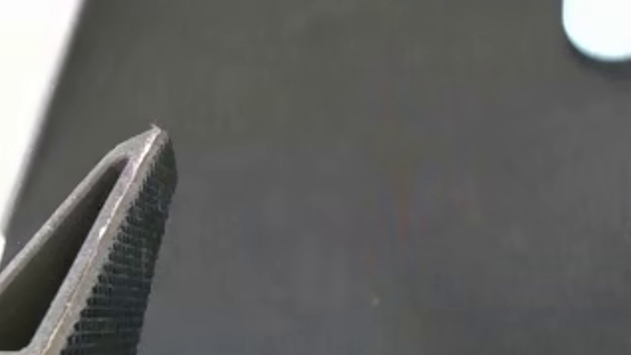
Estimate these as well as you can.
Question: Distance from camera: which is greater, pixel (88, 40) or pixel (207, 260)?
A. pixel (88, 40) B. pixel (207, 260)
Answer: A. pixel (88, 40)

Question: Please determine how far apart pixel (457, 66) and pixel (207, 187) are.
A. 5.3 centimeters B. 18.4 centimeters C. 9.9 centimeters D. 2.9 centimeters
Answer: B. 18.4 centimeters

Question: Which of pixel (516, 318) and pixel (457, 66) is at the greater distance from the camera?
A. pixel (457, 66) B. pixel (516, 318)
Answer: A. pixel (457, 66)

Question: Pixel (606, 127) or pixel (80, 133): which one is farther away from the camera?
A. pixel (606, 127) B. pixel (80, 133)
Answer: B. pixel (80, 133)

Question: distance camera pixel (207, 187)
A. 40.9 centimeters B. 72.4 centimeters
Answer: A. 40.9 centimeters

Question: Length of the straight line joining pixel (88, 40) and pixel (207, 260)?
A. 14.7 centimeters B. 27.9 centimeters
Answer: B. 27.9 centimeters

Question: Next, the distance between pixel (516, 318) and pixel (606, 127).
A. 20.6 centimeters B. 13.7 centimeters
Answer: B. 13.7 centimeters

